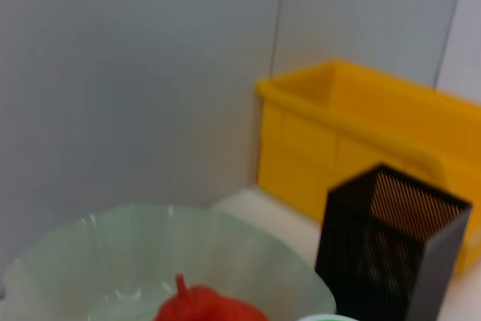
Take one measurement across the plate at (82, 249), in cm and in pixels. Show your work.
Actual size ~ 20.9 cm
Edges: (9, 267), (312, 267)
Size in pixels = 312 - 9 = 303 px
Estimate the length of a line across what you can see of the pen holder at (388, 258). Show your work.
Actual size ~ 9.7 cm
Edges: (321, 227), (452, 271)
Size in pixels = sqrt((452 - 321)**2 + (271 - 227)**2) = 138 px
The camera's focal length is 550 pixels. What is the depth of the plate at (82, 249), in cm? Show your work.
Depth = focal length * actual size / size in pixels = 550 * 20.9 / 303 = 37.9 cm
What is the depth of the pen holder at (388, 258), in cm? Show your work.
Depth = focal length * actual size / size in pixels = 550 * 9.7 / 138 = 38.7 cm
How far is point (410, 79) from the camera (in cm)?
80.7
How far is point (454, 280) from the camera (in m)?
0.485
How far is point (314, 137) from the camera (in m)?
0.519
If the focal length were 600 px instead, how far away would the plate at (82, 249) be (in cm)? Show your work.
Depth = focal length * actual size / size in pixels = 600 * 20.9 / 303 = 41.4 cm
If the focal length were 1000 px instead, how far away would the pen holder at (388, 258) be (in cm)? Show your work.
Depth = focal length * actual size / size in pixels = 1000 * 9.7 / 138 = 70.3 cm
